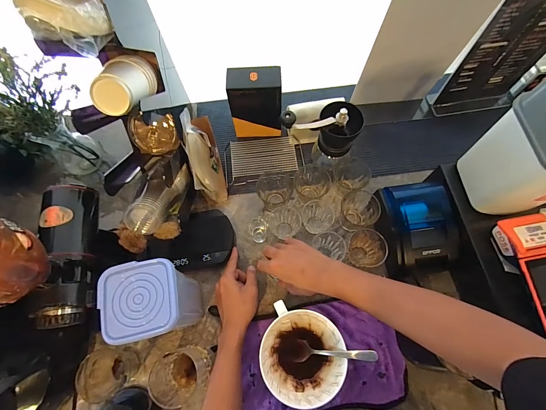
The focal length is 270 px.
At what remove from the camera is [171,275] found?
400 mm

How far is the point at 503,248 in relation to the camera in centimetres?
46.5

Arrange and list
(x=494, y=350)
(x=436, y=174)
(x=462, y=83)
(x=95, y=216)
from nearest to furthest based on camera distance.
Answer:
(x=494, y=350), (x=95, y=216), (x=436, y=174), (x=462, y=83)

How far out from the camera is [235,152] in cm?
64.6

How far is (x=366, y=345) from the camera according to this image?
520 mm

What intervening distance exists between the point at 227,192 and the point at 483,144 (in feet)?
1.68

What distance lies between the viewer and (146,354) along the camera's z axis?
0.53 metres

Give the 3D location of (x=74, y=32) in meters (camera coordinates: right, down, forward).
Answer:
(-0.222, -0.193, 0.305)

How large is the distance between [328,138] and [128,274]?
0.45 meters

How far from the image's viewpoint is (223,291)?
1.646ft

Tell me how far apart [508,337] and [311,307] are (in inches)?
12.87

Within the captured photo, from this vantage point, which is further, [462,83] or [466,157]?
[462,83]

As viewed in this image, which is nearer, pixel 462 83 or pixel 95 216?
pixel 95 216

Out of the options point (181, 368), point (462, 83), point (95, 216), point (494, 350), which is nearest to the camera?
point (494, 350)

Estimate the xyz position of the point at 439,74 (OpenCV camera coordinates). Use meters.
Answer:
(0.396, -0.311, 0.647)

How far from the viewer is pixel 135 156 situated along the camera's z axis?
0.56 metres

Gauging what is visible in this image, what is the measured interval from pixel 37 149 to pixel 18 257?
1.659 ft

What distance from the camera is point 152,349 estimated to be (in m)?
0.53

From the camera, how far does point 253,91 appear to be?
57.9cm

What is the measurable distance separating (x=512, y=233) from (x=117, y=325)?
62.7 cm

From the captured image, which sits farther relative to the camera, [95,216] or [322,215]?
[322,215]

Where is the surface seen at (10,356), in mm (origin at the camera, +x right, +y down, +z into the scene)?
(-397, 230, 411)

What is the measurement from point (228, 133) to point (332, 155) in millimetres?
293
